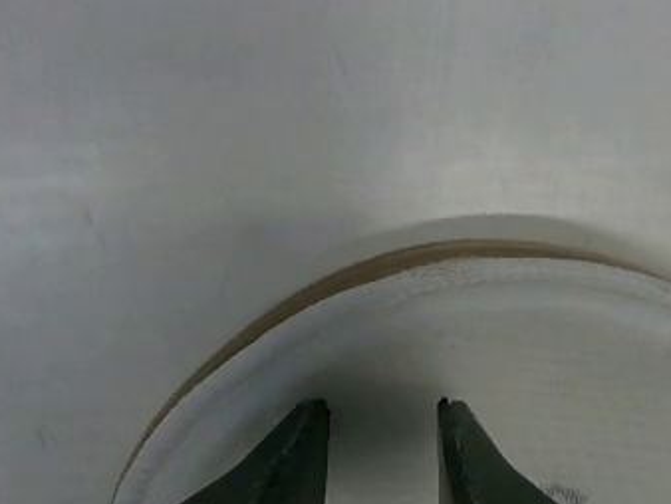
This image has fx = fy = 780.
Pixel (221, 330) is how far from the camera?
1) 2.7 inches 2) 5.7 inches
2
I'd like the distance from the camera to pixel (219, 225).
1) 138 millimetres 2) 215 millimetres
1
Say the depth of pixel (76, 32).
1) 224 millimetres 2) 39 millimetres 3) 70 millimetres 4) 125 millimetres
4
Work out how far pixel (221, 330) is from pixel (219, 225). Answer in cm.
2.0 centimetres.
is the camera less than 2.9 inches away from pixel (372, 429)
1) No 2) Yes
1
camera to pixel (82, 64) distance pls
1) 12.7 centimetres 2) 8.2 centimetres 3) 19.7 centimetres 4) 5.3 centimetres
1
